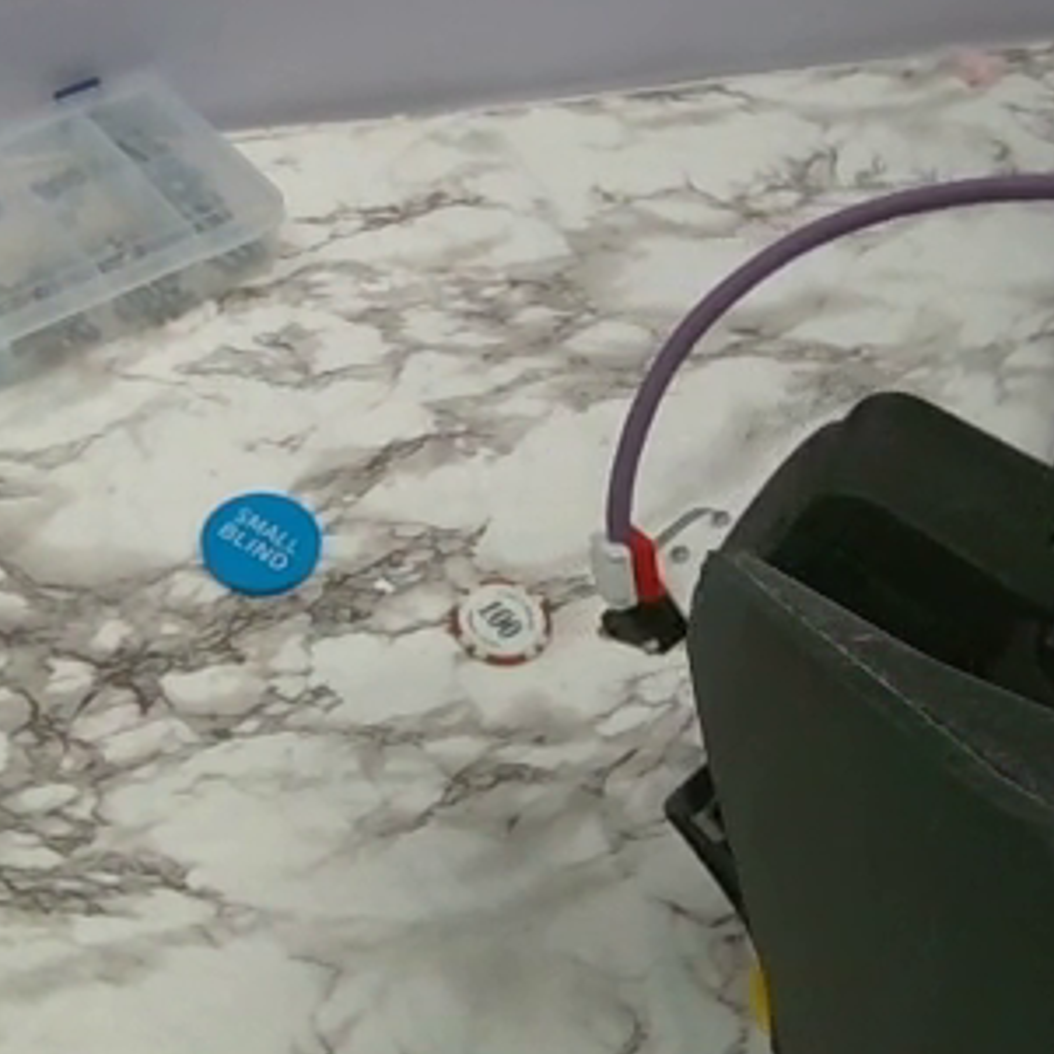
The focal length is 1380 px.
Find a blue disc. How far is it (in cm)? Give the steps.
Position in the image: (264, 537)
Opposite edges: (201, 542), (320, 542)
Span in pixels = 320 - 201 = 119 px
Physical span ~ 5.0 cm
Depth = focal length * physical span / span in pixels = 1380 * 5.0 / 119 = 58.0 cm
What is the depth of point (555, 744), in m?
0.520
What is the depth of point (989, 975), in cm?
8.3
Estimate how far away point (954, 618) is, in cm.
28.3
